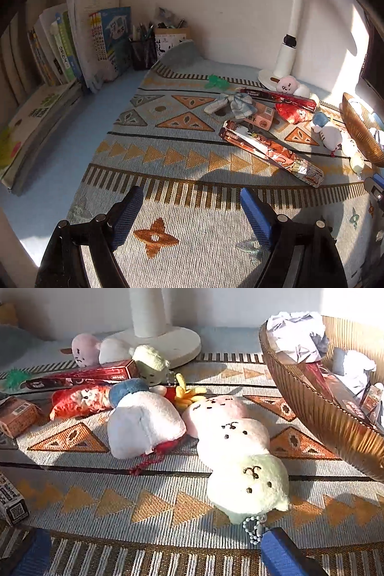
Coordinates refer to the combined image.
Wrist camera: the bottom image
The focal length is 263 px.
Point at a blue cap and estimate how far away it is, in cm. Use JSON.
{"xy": [127, 388], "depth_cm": 21.1}
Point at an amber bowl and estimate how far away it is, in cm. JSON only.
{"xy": [343, 426], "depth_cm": 11.6}
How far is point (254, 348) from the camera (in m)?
0.33
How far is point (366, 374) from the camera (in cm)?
20.4
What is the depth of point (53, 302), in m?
0.40
